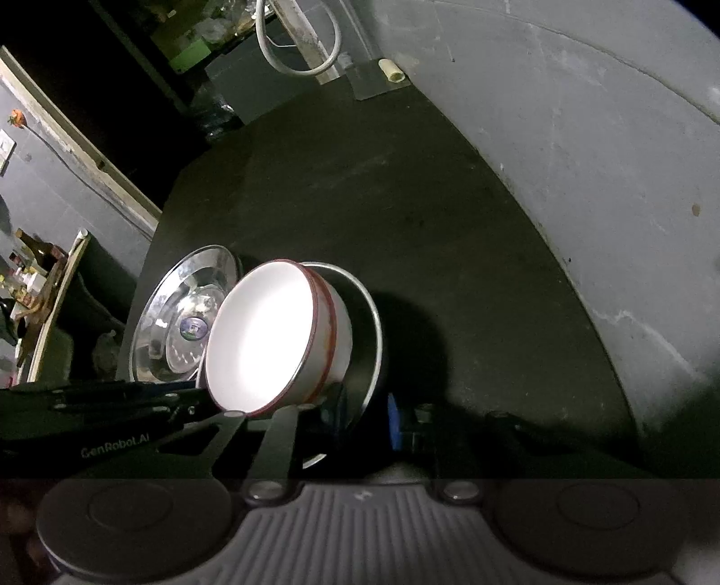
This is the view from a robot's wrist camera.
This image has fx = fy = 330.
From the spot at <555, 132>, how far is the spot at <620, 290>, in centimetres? Around 8.0 centimetres, point to point.
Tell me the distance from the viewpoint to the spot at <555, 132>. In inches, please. Looks like 4.8 inches.
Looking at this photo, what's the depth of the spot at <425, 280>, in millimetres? It's about 214 millimetres away.
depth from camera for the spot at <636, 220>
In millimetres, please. About 90 millimetres.
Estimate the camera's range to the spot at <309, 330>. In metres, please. Looks like 0.128 metres.
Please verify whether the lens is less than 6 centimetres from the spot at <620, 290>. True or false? false
